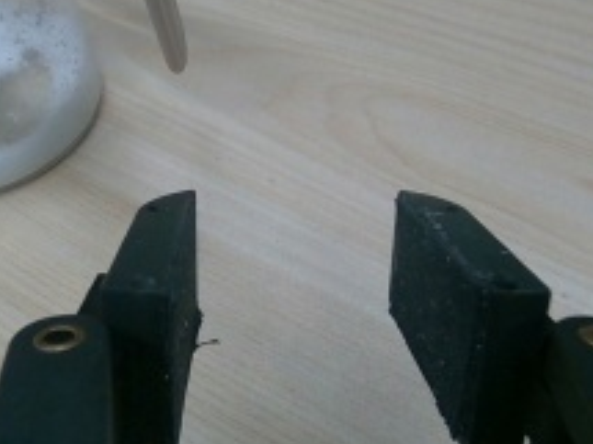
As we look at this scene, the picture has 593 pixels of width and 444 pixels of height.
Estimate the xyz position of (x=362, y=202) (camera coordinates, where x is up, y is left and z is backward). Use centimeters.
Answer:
(0.6, -1.9, -18.0)

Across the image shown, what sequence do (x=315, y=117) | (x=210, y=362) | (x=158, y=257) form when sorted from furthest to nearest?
(x=315, y=117)
(x=210, y=362)
(x=158, y=257)

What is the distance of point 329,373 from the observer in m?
0.15

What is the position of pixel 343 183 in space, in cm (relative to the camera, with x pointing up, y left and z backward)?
(1.2, -1.4, -18.4)

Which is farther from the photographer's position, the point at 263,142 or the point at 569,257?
the point at 263,142

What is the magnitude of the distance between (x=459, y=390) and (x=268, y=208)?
10.6 cm

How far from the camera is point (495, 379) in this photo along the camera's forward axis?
7.7cm

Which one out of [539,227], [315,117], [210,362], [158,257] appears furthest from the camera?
[315,117]

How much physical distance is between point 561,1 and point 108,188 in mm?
179

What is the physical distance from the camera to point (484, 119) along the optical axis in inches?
7.77

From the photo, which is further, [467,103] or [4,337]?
[467,103]

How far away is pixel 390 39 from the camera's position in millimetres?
218

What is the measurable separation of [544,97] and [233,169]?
10.5cm

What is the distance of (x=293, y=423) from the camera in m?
0.15

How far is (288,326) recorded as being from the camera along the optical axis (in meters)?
0.16

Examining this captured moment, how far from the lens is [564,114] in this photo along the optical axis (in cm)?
19.9

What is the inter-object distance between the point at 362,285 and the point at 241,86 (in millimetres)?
84

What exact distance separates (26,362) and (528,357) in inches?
2.30

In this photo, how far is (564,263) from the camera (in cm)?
17.0

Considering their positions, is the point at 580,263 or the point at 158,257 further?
the point at 580,263

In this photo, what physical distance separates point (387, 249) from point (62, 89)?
106 millimetres

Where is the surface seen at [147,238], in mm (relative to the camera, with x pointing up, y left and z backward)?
(-2, 21, -83)

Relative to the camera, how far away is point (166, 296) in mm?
71
